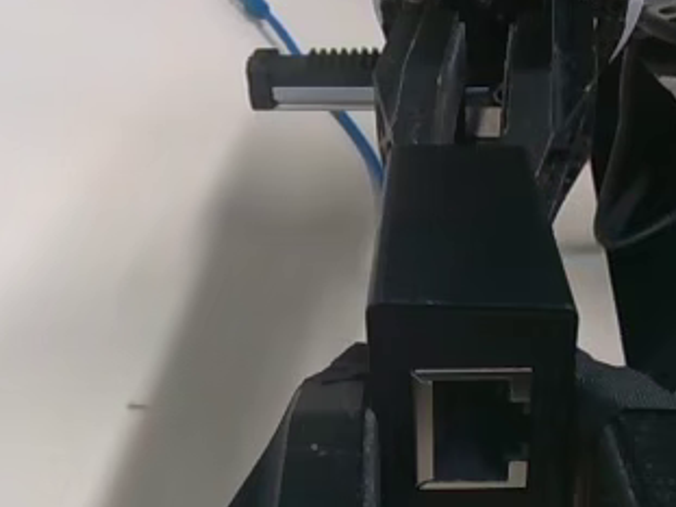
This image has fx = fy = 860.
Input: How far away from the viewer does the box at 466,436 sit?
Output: 3.1 in.
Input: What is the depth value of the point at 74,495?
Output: 8.3 in.
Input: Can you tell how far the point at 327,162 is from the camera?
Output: 15.7 in.
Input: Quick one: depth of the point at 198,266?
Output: 12.0 in.
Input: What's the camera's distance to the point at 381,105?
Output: 6.2 in.
